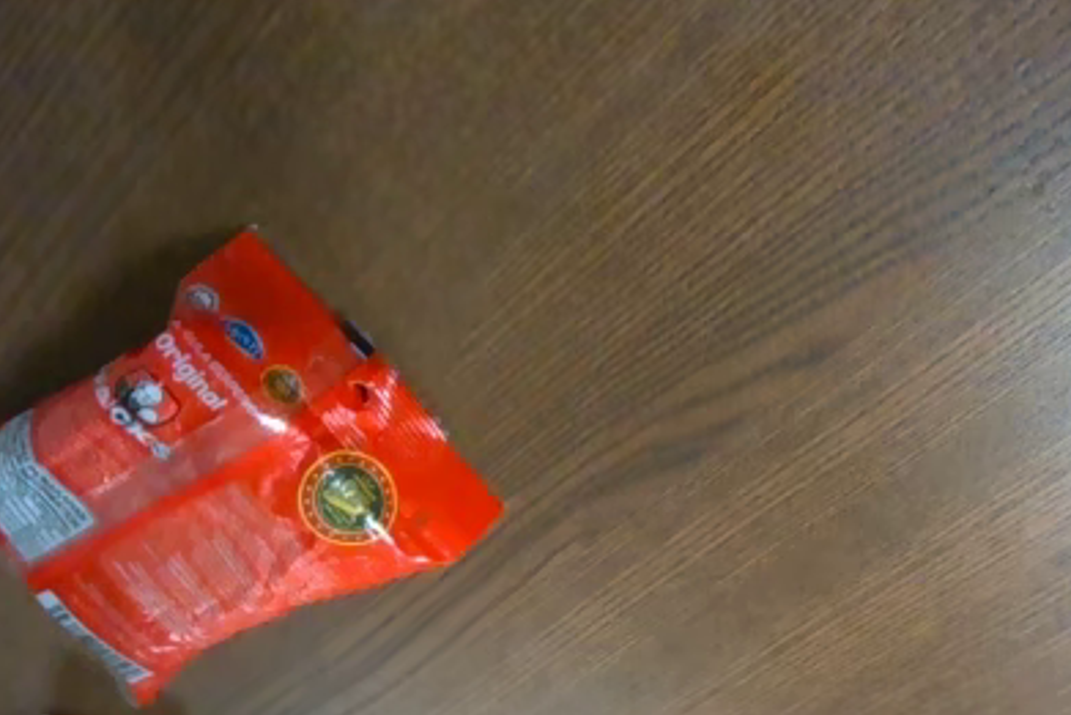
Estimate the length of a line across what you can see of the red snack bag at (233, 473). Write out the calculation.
True size ≈ 13.7 cm
Opposite edges: (45, 604), (390, 366)
Size in pixels = √((390 − 45)² + (604 − 366)²) = 419 px
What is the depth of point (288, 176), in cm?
25.6
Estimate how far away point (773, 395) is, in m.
0.267
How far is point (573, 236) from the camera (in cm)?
25.5
